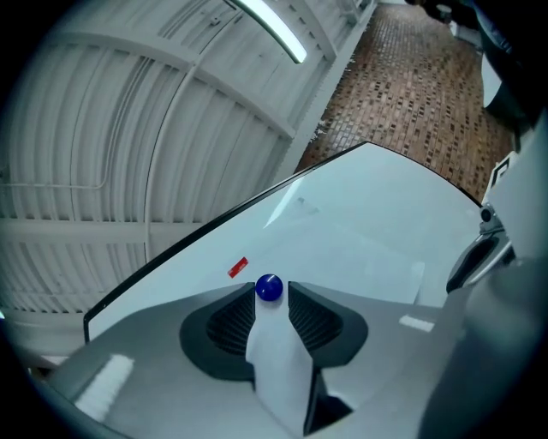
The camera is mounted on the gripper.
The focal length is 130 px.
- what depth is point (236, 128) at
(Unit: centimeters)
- 114.3 centimeters
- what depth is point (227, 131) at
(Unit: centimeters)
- 110.5 centimeters
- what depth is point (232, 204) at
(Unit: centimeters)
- 165.7 centimeters
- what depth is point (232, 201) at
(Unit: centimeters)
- 163.5 centimeters
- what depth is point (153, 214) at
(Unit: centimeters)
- 100.3 centimeters
